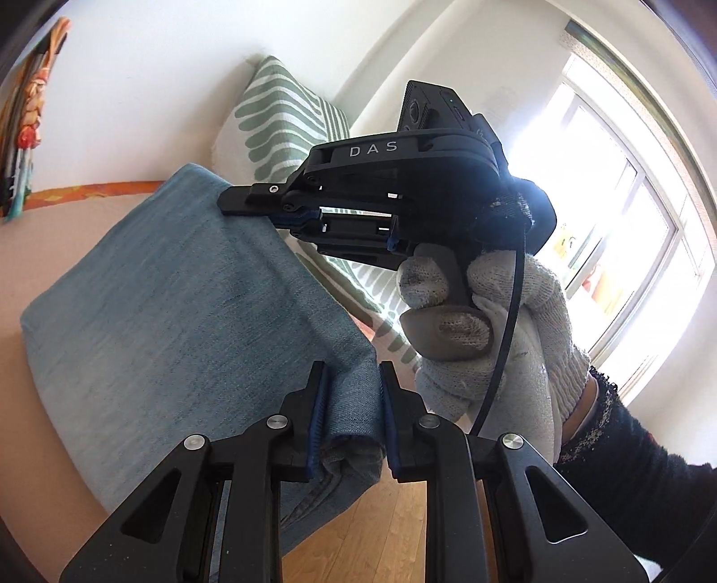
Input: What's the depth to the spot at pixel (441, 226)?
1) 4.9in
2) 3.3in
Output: 1
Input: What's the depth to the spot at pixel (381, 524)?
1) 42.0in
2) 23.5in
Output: 2
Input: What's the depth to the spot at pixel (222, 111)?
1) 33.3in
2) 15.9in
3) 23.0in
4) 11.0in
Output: 3
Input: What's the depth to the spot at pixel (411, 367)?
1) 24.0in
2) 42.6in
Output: 1
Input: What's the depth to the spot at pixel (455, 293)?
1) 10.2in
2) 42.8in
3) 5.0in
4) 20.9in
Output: 3
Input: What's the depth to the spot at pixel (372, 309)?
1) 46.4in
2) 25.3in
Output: 2
